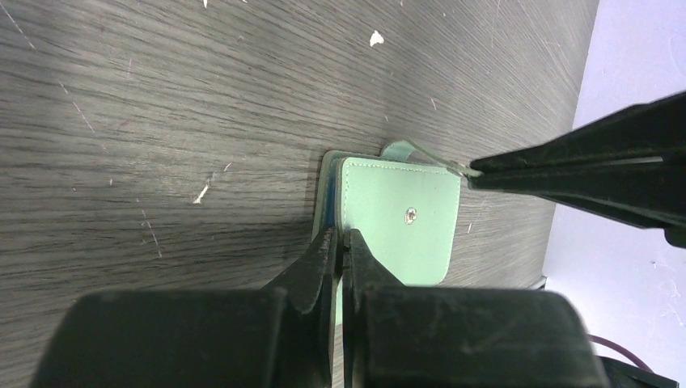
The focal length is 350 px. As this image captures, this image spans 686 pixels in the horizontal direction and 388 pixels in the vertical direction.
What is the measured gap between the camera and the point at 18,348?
0.083 metres

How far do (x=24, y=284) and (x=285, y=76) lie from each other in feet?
0.313

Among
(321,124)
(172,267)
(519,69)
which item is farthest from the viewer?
(519,69)

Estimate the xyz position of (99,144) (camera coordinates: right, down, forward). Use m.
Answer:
(-0.062, -0.013, 0.088)

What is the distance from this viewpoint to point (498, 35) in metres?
0.263

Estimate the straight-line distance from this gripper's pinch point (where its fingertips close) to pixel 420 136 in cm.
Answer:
8.8

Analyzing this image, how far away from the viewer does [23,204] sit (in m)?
0.079

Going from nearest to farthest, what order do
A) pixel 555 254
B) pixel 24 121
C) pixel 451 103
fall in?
pixel 24 121 < pixel 451 103 < pixel 555 254

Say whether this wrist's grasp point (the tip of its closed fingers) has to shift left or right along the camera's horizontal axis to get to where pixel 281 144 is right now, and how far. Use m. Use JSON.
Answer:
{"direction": "left", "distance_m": 0.020}

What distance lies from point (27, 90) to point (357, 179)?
103 mm

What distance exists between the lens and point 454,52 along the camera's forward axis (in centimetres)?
21.5

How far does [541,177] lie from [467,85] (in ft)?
0.427

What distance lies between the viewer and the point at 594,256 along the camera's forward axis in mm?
541

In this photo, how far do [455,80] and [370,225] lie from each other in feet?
0.410

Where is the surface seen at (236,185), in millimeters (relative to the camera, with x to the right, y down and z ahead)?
(-36, -4, 119)

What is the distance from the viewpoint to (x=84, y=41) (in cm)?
8.2

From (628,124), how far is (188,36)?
0.136 metres

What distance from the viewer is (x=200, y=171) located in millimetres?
109

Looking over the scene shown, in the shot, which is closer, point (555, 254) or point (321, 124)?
point (321, 124)

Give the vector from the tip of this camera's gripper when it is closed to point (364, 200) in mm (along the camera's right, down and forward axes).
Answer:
(12, -16, 0)

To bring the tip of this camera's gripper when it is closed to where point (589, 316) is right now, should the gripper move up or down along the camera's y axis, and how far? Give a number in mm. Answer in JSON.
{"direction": "down", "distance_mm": 175}

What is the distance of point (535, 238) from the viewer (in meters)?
0.485

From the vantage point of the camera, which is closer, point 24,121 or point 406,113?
point 24,121

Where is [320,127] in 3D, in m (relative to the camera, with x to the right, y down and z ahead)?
(-0.009, -0.028, 0.143)

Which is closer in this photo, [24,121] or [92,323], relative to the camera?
[92,323]

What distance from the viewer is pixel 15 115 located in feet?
0.247

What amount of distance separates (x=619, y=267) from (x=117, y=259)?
25.51 inches
